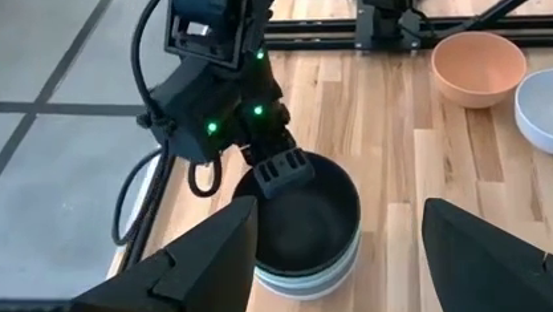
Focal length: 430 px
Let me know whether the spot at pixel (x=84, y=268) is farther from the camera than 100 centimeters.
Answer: yes
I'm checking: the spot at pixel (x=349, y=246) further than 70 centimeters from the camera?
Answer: no
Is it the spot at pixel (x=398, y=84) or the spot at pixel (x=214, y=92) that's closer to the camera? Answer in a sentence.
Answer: In this photo, of the spot at pixel (x=398, y=84) and the spot at pixel (x=214, y=92), the one closer to the camera is the spot at pixel (x=214, y=92).
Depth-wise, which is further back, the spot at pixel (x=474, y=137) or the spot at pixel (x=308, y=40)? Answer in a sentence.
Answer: Of the spot at pixel (x=474, y=137) and the spot at pixel (x=308, y=40), the one with the larger depth is the spot at pixel (x=308, y=40).
